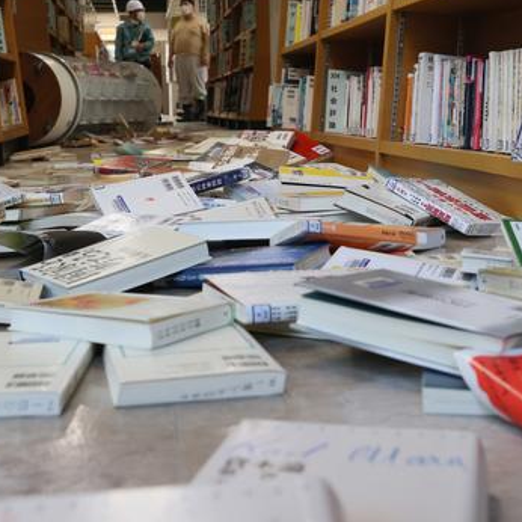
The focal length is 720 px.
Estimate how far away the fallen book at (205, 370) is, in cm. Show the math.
Endpoints: (105, 373), (277, 361)
Physical size ≈ 17.4 cm
Size in pixels = √((277 - 105)² + (373 - 361)²) = 172 px
Depth = focal length · physical size / size in pixels = 720 · 17.4 / 172 = 72.8 cm
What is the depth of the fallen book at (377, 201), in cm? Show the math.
Endpoints: (345, 189), (431, 219)
Physical size ≈ 19.8 cm
Size in pixels = √((431 - 345)² + (219 - 189)²) = 91 px
Depth = focal length · physical size / size in pixels = 720 · 19.8 / 91 = 156.7 cm
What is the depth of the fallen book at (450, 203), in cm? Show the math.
Endpoints: (390, 176), (494, 235)
Physical size ≈ 26.1 cm
Size in pixels = √((494 - 390)² + (235 - 176)²) = 120 px
Depth = focal length · physical size / size in pixels = 720 · 26.1 / 120 = 156.6 cm
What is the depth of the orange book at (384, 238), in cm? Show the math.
Endpoints: (307, 233), (444, 241)
Physical size ≈ 25.0 cm
Size in pixels = √((444 - 307)² + (241 - 233)²) = 137 px
Depth = focal length · physical size / size in pixels = 720 · 25.0 / 137 = 131.4 cm
